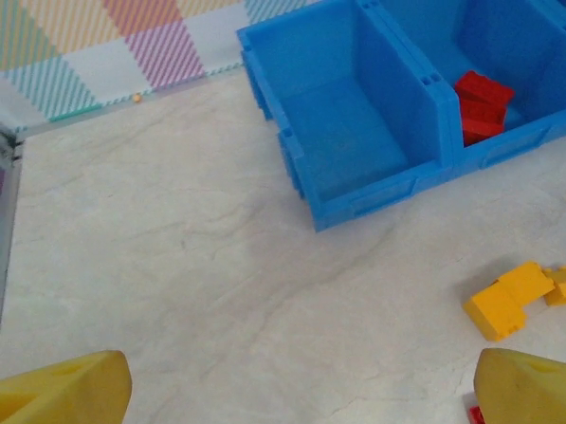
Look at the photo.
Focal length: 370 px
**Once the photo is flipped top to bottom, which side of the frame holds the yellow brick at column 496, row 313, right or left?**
right

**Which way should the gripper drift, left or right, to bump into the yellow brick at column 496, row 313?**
right

